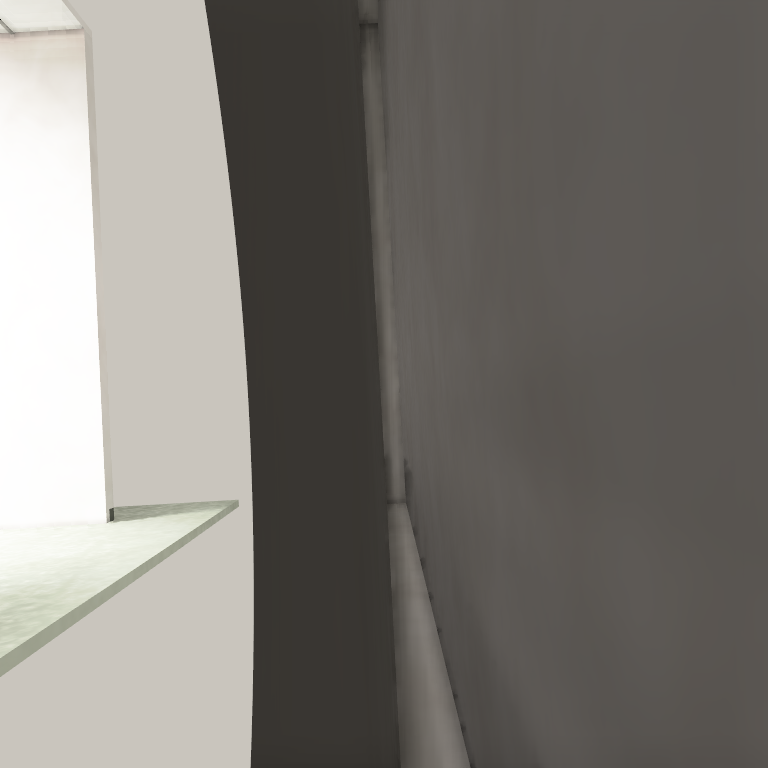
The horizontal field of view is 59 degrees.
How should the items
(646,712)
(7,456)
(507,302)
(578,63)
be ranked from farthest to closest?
(7,456), (507,302), (578,63), (646,712)

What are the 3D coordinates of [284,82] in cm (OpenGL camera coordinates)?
(-0.5, 1.5, -3.3)

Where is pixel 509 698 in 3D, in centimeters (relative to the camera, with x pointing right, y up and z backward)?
(13.2, -33.1, -71.5)

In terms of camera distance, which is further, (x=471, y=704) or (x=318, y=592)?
(x=471, y=704)

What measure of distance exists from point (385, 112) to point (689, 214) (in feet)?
12.86

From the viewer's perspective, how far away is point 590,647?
1.333ft

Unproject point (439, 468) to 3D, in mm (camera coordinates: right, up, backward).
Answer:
(120, -183, -1468)

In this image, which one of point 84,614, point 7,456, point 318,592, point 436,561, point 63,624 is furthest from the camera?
point 7,456

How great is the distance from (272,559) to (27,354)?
4734mm

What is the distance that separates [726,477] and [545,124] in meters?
0.29

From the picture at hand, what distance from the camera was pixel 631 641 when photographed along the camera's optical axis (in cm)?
33.5

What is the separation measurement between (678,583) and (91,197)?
4586mm

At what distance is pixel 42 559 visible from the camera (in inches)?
125.19

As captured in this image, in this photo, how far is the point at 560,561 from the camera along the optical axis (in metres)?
0.47

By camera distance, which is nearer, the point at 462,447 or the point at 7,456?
the point at 462,447

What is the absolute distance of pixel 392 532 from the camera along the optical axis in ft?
10.98

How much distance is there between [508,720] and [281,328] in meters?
0.80

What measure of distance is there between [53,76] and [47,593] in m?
3.31

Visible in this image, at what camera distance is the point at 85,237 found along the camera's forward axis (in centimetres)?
423.0

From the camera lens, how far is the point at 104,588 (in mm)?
2563

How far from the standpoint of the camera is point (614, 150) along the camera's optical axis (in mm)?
320

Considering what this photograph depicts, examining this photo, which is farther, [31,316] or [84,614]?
[31,316]

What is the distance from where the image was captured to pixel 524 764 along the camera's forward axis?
649 millimetres
